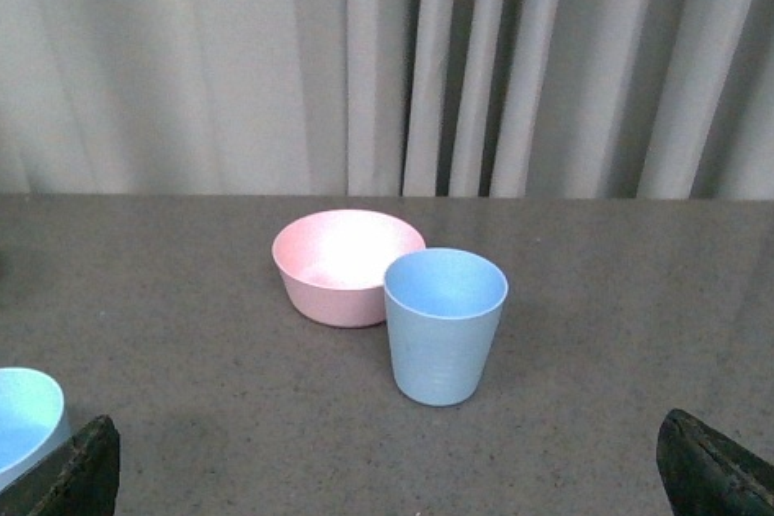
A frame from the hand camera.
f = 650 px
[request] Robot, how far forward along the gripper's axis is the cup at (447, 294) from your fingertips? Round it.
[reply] I'd say 30 cm.
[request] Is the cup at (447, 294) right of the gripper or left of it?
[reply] Right!
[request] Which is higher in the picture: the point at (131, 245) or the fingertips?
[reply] In the picture, the point at (131, 245) appears higher than the fingertips.
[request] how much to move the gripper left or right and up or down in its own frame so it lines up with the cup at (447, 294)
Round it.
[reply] The gripper should go 7 cm to the right and 16 cm down.
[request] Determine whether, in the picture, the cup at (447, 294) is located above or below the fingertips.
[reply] The cup at (447, 294) appears above the fingertips in the picture.
